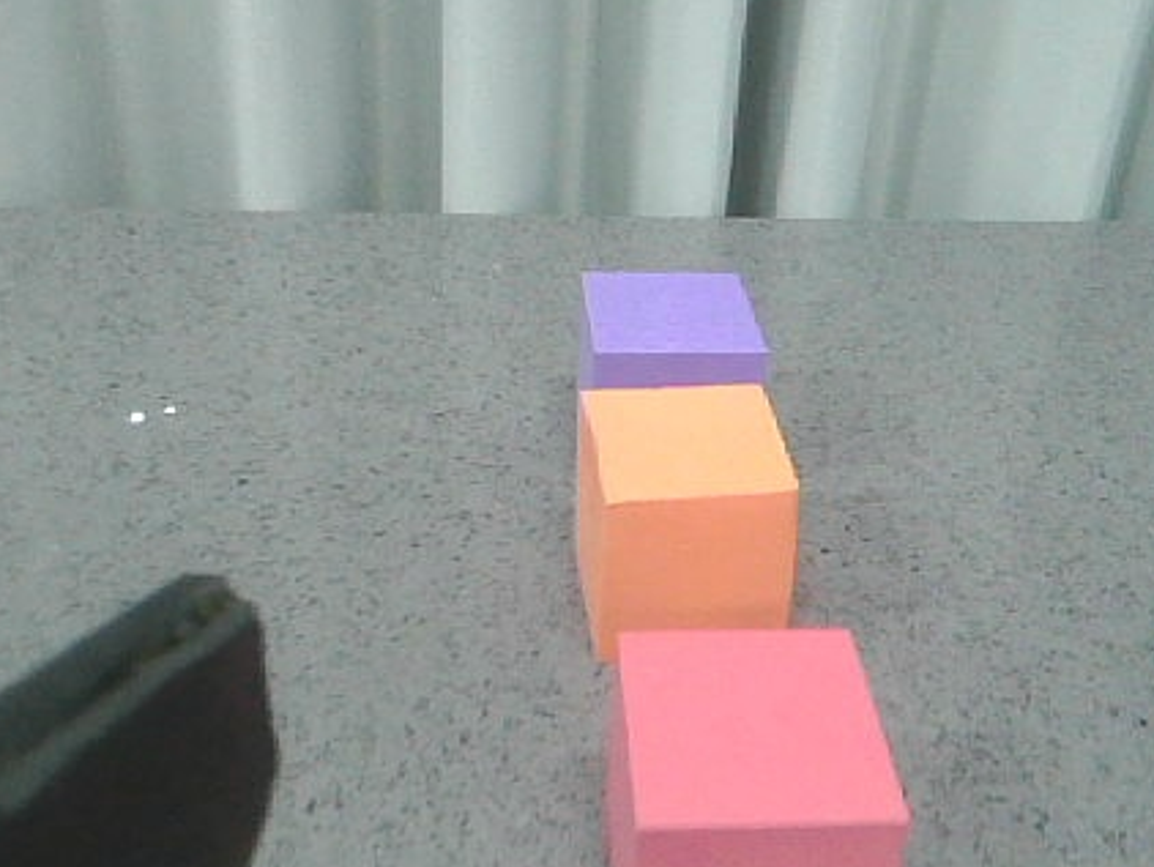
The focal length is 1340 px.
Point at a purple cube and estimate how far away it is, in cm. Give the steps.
Position in the image: (660, 329)
Edges: (583, 329), (758, 329)
Size in the image = 758 - 583 = 175 px
Physical size: about 6.2 cm
Depth = focal length * physical size / size in the image = 1340 * 6.2 / 175 = 47.5 cm
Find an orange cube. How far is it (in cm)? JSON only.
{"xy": [685, 466], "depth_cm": 39.6}
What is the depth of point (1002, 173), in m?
0.738
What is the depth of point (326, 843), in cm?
34.3
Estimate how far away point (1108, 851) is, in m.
0.364
